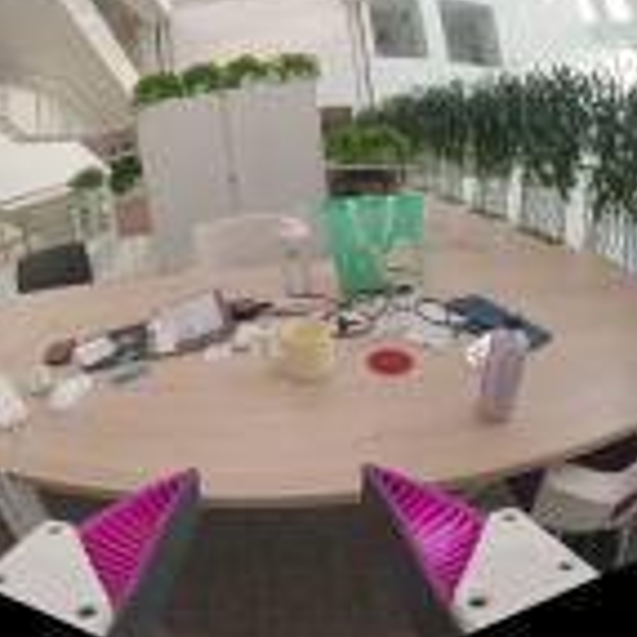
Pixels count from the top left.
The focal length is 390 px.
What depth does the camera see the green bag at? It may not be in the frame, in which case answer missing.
1007 millimetres
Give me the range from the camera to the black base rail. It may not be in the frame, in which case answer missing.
missing
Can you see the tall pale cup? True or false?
true
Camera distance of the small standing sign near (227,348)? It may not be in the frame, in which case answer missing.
missing
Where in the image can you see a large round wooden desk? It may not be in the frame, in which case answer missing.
(229,438)
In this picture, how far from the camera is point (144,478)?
488 millimetres
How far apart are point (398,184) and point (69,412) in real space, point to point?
3386 millimetres
